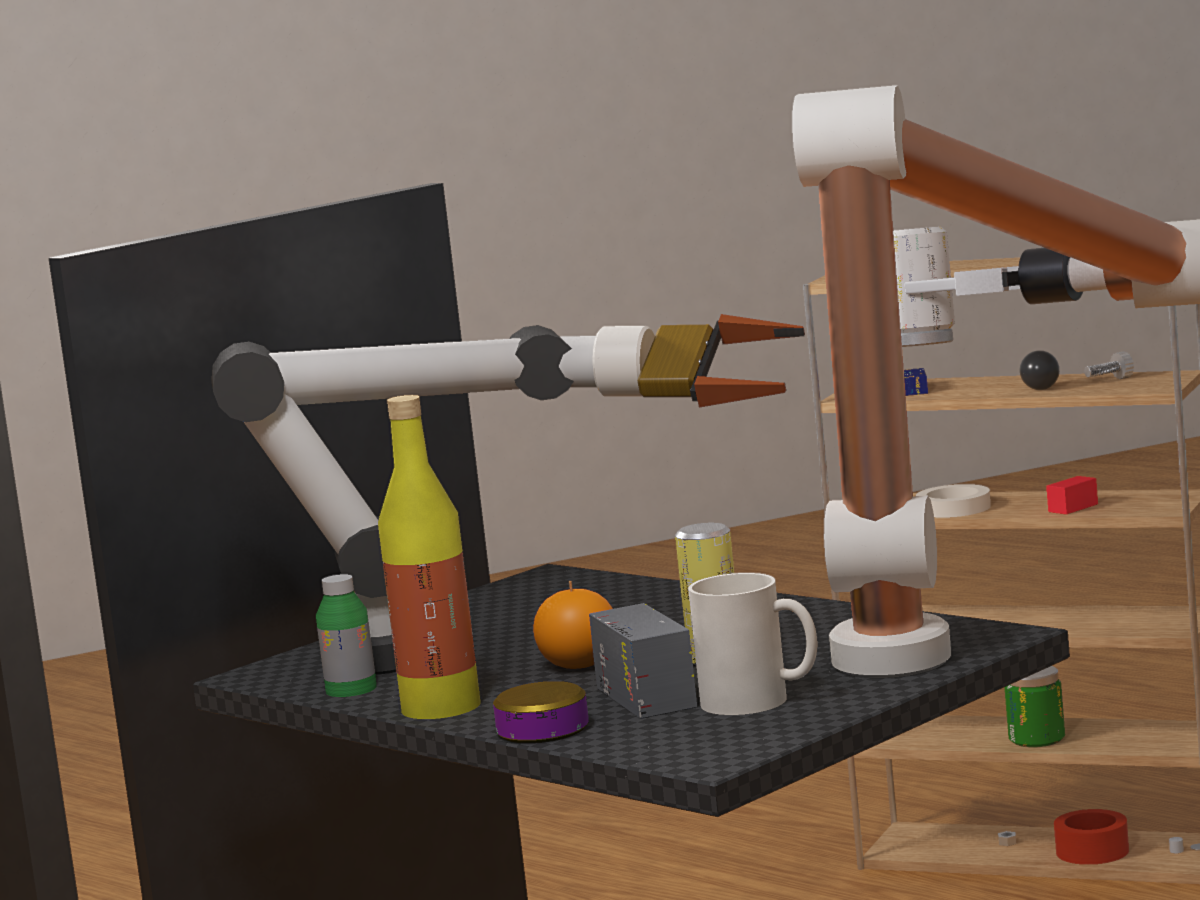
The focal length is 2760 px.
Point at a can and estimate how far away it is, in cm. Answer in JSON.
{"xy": [541, 712], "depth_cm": 248.3}
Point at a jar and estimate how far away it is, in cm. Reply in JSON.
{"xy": [922, 265], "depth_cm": 297.5}
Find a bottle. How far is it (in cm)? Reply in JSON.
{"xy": [425, 579], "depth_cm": 257.8}
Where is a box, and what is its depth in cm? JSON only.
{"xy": [643, 660], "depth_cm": 252.4}
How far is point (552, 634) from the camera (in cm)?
268.9
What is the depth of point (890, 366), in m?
2.562
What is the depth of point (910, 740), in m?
4.137
